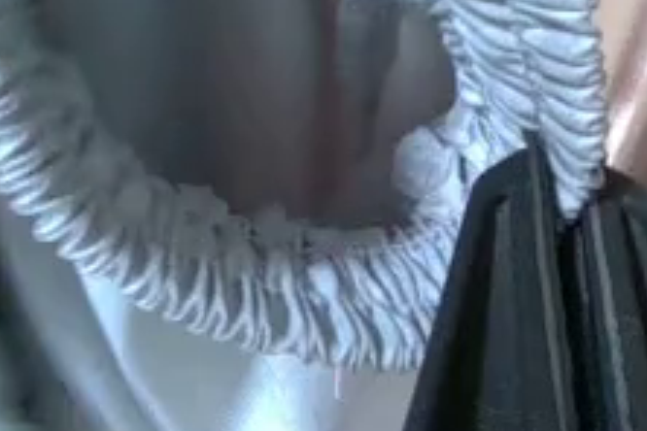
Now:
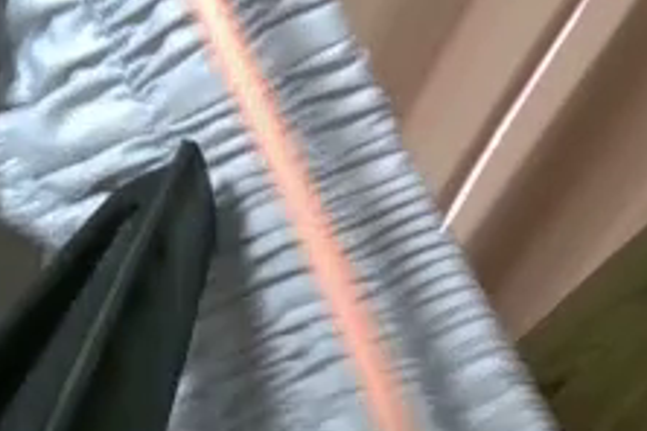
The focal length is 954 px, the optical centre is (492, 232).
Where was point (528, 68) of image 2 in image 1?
out of view
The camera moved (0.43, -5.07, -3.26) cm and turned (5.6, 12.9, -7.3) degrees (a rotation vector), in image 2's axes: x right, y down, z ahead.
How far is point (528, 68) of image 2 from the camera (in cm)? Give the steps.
Match in image 1: out of view, so can't triangulate
Depth: about 72.6 cm
